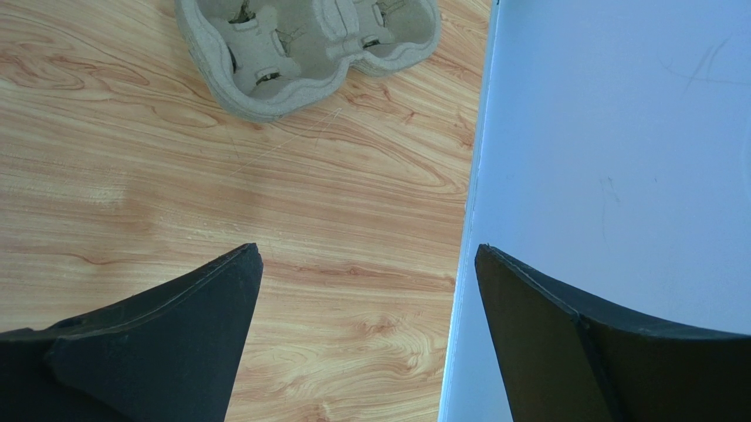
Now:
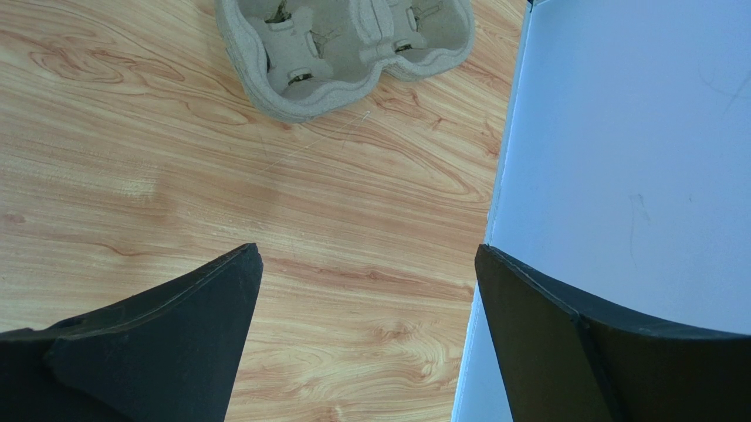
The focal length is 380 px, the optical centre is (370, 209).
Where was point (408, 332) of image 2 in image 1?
[392, 325]
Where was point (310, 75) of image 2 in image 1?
[277, 74]
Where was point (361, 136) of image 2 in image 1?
[334, 133]
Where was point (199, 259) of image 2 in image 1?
[174, 264]
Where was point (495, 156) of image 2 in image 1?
[469, 147]
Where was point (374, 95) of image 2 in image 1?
[344, 92]
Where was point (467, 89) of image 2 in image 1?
[438, 83]
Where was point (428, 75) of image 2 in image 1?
[396, 69]
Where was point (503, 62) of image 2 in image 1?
[473, 54]
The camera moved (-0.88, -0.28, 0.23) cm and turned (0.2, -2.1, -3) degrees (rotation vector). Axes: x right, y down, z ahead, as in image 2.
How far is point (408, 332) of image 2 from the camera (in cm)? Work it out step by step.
Match in image 1: (392, 325)
Lens distortion: small
With the camera's turn undone = (392, 325) rotated by (-0.2, 2.1, 3) degrees = (400, 328)
Parallax in x = 400 − 408 = -8 px, too small to triangulate
Depth by eye ≈ 39.3 cm
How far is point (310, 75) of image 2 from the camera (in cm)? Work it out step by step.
Match in image 1: (277, 74)
Lens distortion: small
With the camera's turn undone = (277, 74) rotated by (-0.2, 2.1, 3) degrees = (299, 72)
Parallax in x = 299 − 310 = -11 px
Pixels from centre = 299 − 370 = -71 px
Depth = (focal length × move right − pixels from centre × move ahead) ÷ parallax = (380 × (-0.88) − (-71) × 0.23) ÷ (-11) = (-334.4 − (-16.33)) ÷ (-11) = -318.07 ÷ (-11) = 28.9 cm
